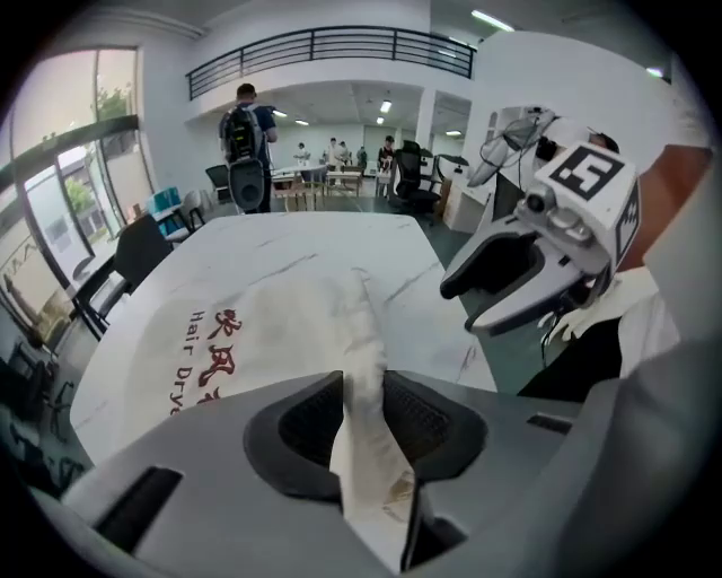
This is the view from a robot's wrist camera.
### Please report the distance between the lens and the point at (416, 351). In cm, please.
Around 19.2 centimeters

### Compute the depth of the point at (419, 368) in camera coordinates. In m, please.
Around 0.176 meters

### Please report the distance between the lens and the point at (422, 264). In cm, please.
Around 31.8 centimeters

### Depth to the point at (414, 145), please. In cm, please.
Around 196.3 centimeters

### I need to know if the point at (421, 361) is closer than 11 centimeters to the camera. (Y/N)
N

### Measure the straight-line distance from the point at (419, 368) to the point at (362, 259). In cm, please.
Around 21.5 centimeters

